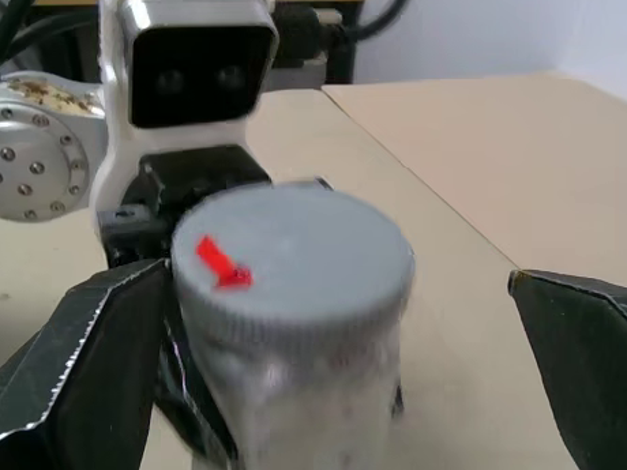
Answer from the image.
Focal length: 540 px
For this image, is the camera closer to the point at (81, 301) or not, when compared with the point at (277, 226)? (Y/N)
Y
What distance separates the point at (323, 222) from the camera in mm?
115 mm
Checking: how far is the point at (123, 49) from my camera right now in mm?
136 mm
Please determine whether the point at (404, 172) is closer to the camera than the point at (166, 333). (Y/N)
N
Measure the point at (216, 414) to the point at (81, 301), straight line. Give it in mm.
44 mm
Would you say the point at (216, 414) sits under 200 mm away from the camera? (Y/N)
Y
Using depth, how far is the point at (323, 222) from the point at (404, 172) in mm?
431 mm
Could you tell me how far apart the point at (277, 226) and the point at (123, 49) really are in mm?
66 mm
